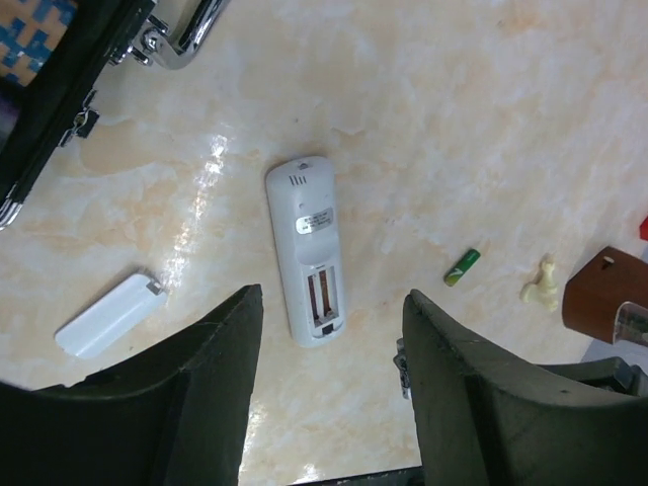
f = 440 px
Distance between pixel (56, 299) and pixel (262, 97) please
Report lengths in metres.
~0.157 m
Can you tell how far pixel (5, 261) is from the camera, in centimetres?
~21.3 cm
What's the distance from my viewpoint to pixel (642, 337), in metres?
~0.543 m
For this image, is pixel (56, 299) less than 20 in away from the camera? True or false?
true
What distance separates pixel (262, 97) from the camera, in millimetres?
~252 mm
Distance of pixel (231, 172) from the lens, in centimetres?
~25.9 cm
